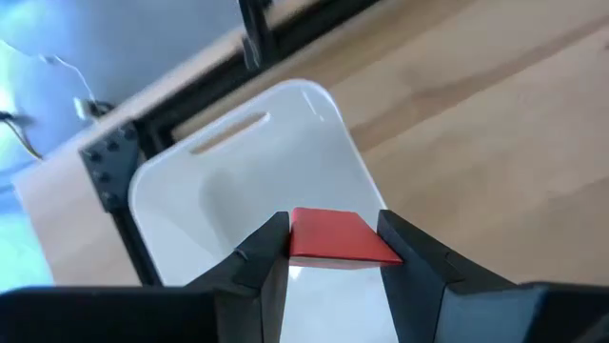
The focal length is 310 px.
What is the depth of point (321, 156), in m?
0.246
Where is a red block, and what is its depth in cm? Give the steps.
Pixel: (337, 243)
Edges: (291, 236), (384, 242)
Span in the image = sqrt((384 - 291)^2 + (242 - 236)^2) = 93 px
Real span ≈ 2.8 cm
Depth = focal length * real span / span in the image = 310 * 2.8 / 93 = 9.3 cm
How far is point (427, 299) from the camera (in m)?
0.068
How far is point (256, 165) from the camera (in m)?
0.257
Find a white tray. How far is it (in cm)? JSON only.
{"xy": [271, 161], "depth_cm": 25.4}
